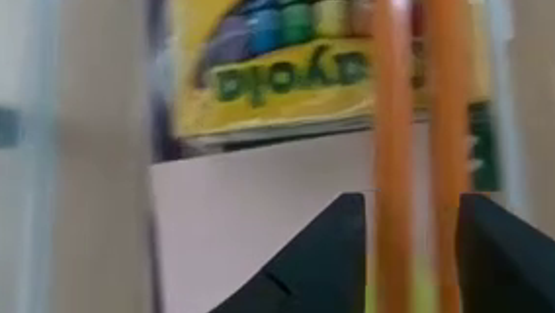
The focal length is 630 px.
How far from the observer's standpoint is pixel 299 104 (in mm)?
140

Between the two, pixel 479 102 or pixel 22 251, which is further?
pixel 22 251

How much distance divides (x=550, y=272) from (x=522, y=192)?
80mm

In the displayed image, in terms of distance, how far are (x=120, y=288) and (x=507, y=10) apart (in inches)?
5.31

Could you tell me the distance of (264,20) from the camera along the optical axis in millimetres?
143

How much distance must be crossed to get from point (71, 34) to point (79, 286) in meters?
0.084

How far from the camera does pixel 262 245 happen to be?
0.151 metres

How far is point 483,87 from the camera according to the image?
12.5 centimetres

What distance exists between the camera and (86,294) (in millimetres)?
200

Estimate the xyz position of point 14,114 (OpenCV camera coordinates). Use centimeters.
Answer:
(-9.0, -1.5, 22.6)

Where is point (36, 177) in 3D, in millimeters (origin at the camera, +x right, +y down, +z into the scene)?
(-78, 6, 217)

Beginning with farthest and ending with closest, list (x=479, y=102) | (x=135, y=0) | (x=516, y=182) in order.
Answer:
(x=135, y=0) > (x=516, y=182) > (x=479, y=102)

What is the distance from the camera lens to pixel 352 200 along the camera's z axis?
0.326 ft

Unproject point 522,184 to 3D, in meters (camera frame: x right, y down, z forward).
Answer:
(0.059, 0.007, 0.148)

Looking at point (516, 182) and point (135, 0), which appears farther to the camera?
point (135, 0)

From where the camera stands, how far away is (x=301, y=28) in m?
0.140

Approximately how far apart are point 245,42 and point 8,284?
12.3cm

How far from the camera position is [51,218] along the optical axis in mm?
211

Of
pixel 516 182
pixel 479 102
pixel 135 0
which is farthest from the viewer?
pixel 135 0

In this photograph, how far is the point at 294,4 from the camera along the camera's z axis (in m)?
0.141

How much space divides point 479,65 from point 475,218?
4.6cm

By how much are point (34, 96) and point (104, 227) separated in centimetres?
5.7
